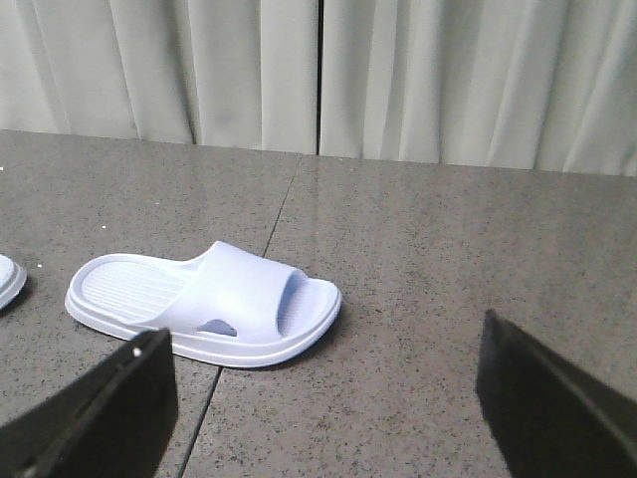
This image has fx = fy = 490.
**Question:** Would the hand remain short of the slipper at [235, 308] following a 19 cm forward move along its axis?
Options: Yes | No
**Answer:** Yes

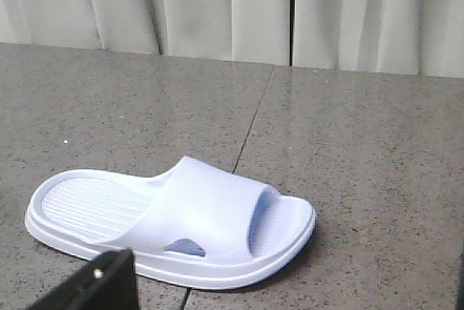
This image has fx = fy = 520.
**Question:** Would the hand remain short of the slipper at [204, 227] following a 50 cm forward move along its axis?
Options: No | Yes
**Answer:** No

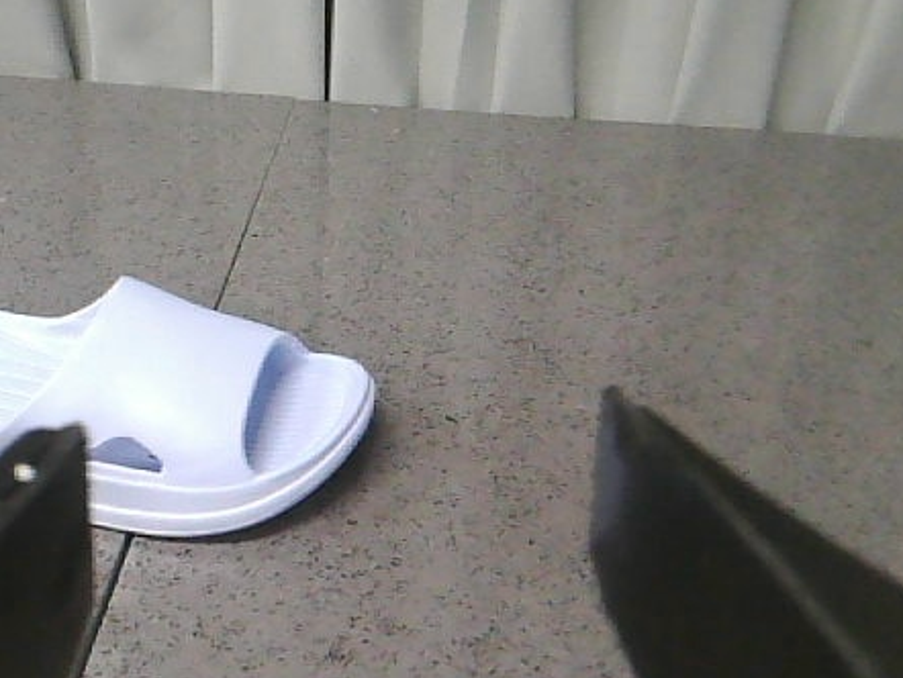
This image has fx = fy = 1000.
**Question:** Would the hand remain short of the slipper at [213, 419] following a 60 cm forward move along its axis?
Options: Yes | No
**Answer:** No

